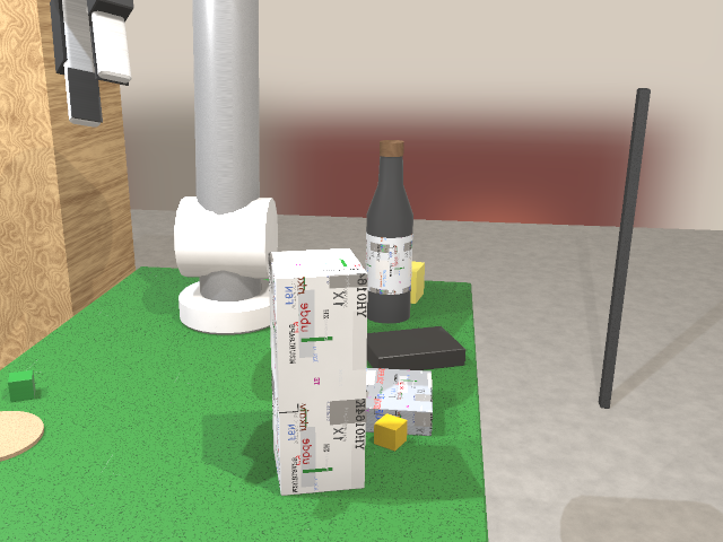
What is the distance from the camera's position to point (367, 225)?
0.936 metres

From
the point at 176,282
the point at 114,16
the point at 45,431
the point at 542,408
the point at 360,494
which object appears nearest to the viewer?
the point at 114,16

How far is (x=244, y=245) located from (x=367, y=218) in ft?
0.529

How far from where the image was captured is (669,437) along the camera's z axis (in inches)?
98.25

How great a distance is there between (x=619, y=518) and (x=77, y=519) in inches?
72.59

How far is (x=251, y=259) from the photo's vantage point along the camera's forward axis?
894 mm

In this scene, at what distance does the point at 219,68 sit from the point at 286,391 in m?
0.462

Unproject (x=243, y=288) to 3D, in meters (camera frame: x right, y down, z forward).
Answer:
(-0.150, 0.022, 0.926)

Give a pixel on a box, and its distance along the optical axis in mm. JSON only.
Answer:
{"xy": [415, 349], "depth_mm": 826}

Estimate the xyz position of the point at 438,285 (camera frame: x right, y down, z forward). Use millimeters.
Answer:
(115, 21, 1107)

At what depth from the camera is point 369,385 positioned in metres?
0.727

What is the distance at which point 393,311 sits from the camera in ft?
3.120

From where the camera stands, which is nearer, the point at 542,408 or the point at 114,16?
the point at 114,16

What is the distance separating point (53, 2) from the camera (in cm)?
56.1

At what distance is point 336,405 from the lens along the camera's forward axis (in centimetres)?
57.8

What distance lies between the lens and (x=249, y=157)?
897 mm

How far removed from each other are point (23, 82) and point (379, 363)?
145.3 cm

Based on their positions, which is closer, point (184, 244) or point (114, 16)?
point (114, 16)
